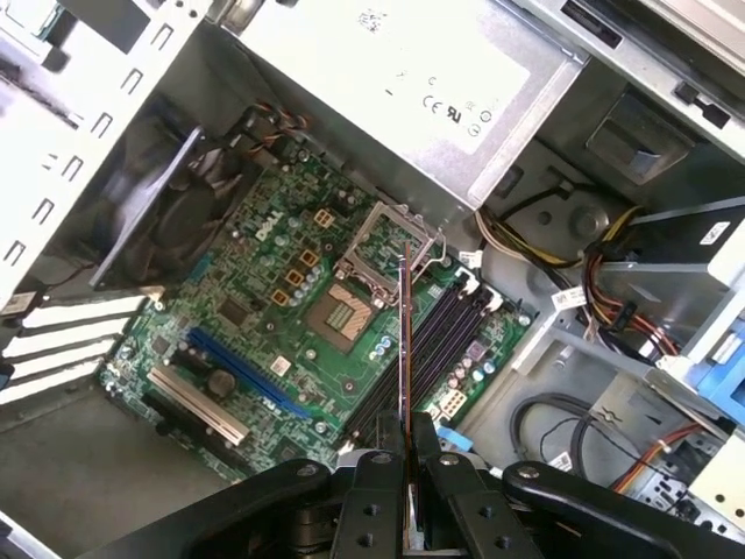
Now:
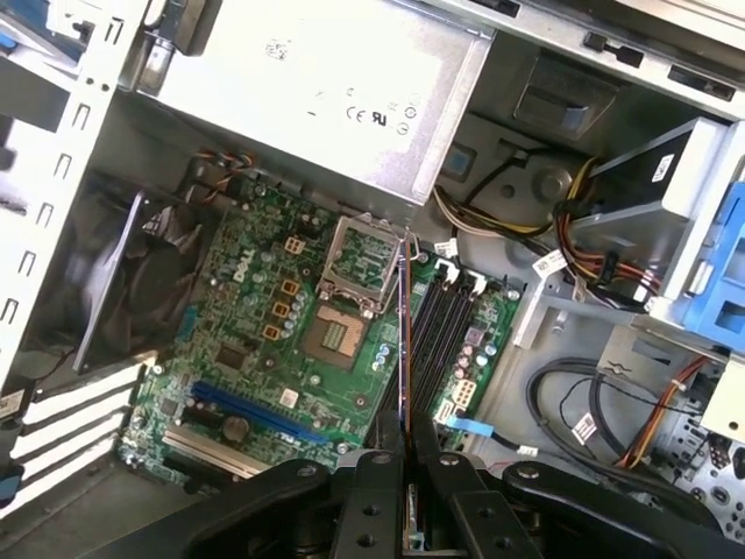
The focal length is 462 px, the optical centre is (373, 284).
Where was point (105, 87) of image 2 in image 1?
[193, 14]
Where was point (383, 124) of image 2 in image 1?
[456, 120]
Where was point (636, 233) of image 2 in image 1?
[662, 290]
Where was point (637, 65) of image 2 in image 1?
[720, 126]
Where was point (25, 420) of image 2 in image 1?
[24, 323]
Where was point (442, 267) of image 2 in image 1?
[463, 276]
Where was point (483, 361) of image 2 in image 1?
[479, 377]
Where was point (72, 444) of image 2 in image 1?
[60, 357]
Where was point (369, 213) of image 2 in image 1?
[406, 205]
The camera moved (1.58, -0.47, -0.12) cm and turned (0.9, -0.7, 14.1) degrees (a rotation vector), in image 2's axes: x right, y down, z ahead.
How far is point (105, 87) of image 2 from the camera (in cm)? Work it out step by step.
In image 1: (193, 14)
Lens distortion: small
Corrected for the turn = (193, 14) rotated by (-0.9, 0.7, -14.1) degrees = (142, 75)
Disparity in x = 142 - 105 = 37 px
Pixels from centre = 142 - 373 = -231 px
Depth = (focal length · move right - pixels from centre · move ahead) / disparity = (462 · 1.58 - (-231) · (-0.12)) / 37 = (729.96 - 27.72) / 37 = 702.24 / 37 = 19.0 cm
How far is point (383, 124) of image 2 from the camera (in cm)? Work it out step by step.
In image 1: (456, 120)
Lens distortion: small
Corrected for the turn = (456, 120) rotated by (-0.9, 0.7, -14.1) degrees = (420, 112)
Disparity in x = 420 - 383 = 37 px
Pixels from centre = 420 - 373 = 47 px
Depth = (focal length · move right - pixels from centre · move ahead) / disparity = (462 · 1.58 - 47 · (-0.12)) / 37 = (729.96 - (-5.64)) / 37 = 735.6 / 37 = 19.9 cm
